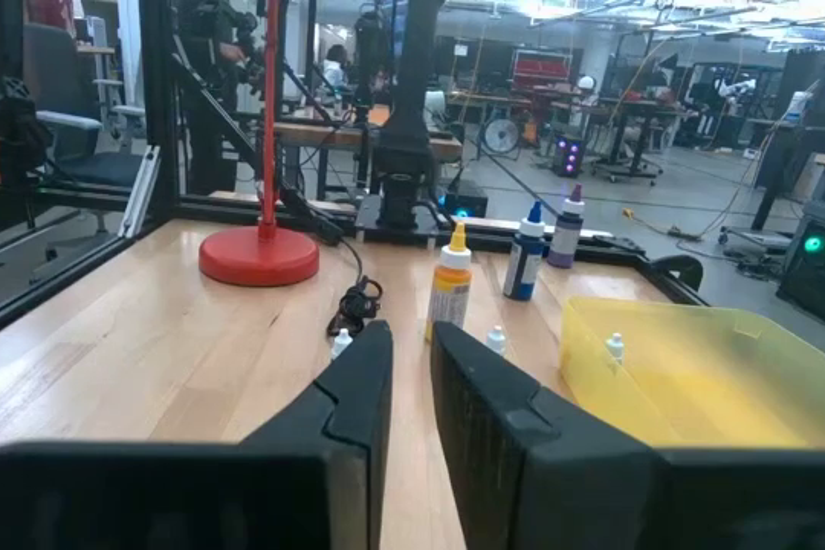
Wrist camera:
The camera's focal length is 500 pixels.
left or right from the gripper to the white cap at column 495, row 333: Right.
the white cap at column 495, row 333 approach depth from the jaw tips: 33.8 centimeters.
camera range to the orange bottle at column 451, row 274: 45.0 centimeters.
